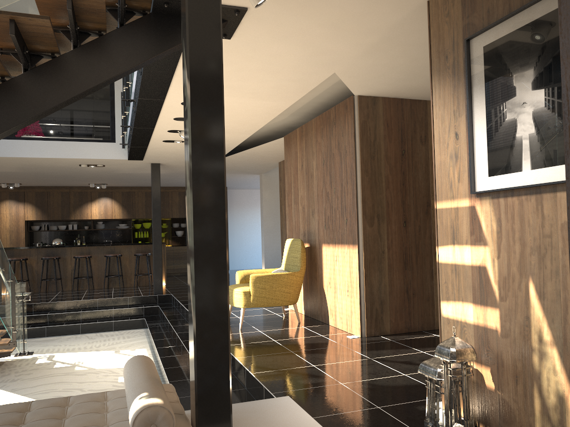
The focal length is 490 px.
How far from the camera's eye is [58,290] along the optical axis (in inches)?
445

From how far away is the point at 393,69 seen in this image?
4673 mm

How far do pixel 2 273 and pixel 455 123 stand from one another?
19.3 ft

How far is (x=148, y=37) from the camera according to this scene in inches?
129

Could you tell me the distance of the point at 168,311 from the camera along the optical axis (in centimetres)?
890

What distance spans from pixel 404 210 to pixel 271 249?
7.08 m

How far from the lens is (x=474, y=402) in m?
2.92

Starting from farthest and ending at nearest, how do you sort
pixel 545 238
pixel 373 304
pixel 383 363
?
pixel 373 304 → pixel 383 363 → pixel 545 238

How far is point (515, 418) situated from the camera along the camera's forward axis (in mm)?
2623

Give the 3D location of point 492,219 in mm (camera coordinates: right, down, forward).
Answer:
(1160, -5, 2754)

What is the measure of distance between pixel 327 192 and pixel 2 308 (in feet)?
14.4

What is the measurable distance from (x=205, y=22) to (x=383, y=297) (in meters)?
3.90

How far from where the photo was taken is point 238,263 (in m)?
16.6

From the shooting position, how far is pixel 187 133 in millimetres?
2444

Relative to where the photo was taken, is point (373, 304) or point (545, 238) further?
point (373, 304)

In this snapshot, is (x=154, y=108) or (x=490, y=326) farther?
(x=154, y=108)

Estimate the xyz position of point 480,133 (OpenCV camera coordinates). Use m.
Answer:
(1.11, -0.49, 2.80)

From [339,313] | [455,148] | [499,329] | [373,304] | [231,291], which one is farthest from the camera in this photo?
[231,291]

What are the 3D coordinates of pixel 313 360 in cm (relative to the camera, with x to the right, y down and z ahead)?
(26, 129, 452)

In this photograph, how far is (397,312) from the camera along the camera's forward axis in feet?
18.3

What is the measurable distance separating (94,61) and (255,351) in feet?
10.1

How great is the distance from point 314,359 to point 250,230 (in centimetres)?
1228
